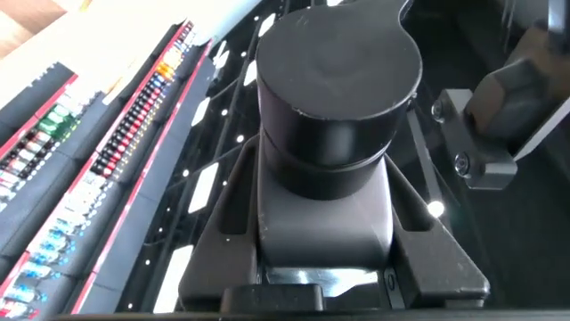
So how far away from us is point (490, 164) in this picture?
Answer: about 20.4 cm
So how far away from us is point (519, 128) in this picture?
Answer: about 20.6 cm
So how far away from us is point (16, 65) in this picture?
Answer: about 60.4 cm
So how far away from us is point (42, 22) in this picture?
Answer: about 76.5 cm
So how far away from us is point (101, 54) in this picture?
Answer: about 85.1 cm
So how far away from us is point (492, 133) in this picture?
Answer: about 21.2 cm
